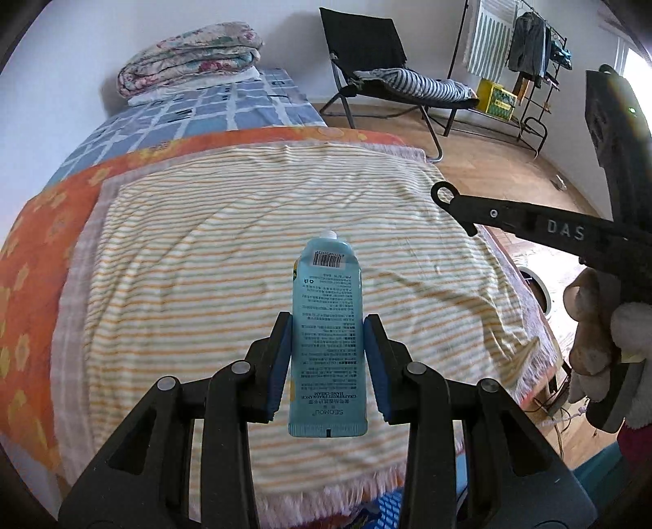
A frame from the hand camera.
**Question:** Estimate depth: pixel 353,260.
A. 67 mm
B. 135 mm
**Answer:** B.

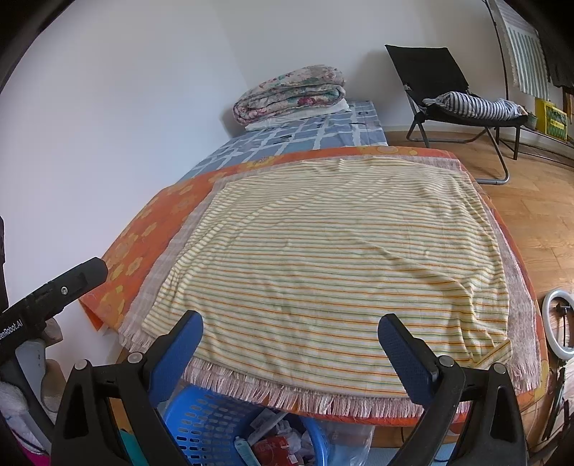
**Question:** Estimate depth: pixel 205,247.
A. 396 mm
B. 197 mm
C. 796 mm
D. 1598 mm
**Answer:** A.

